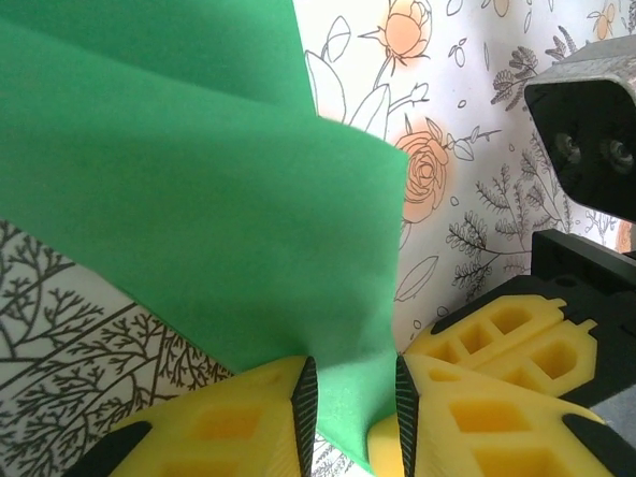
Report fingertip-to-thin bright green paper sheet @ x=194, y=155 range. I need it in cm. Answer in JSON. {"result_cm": 5.8}
